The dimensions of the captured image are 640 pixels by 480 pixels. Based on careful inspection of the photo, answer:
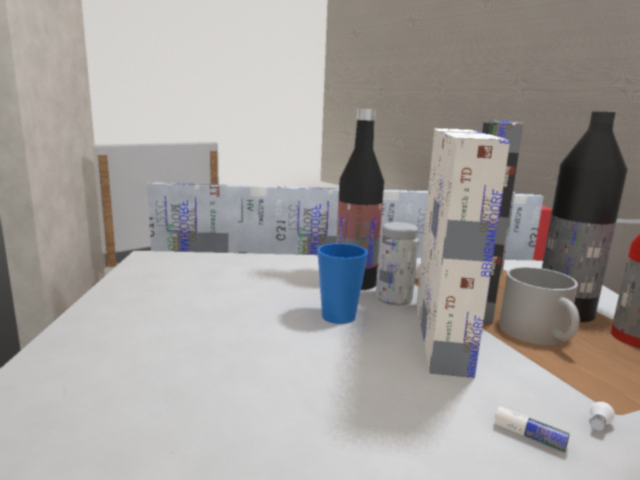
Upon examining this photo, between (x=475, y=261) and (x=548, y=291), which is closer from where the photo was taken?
(x=475, y=261)

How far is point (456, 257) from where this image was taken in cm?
52.4

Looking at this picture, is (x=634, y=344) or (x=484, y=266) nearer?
(x=484, y=266)

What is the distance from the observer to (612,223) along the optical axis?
68.6 cm

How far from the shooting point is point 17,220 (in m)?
1.223

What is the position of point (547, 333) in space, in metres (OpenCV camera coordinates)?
(0.310, 0.127, 0.643)

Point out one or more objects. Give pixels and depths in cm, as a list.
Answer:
- bottle [586, 212]: 68.0 cm
- battery [532, 429]: 45.3 cm

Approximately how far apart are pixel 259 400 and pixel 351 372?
0.390 ft

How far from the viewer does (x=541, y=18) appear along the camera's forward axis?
3960mm

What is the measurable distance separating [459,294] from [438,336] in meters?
0.057

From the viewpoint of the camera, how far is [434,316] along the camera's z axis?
56.0 centimetres

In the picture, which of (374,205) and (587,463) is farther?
(374,205)

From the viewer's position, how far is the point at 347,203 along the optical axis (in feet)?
2.557

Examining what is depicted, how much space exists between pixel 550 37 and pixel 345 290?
415.8 cm

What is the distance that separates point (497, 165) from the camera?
1.615 feet

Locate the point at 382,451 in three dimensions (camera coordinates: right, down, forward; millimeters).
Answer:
(58, 195, 436)

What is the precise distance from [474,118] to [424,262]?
13.952 ft

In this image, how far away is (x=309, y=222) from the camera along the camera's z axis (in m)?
1.126
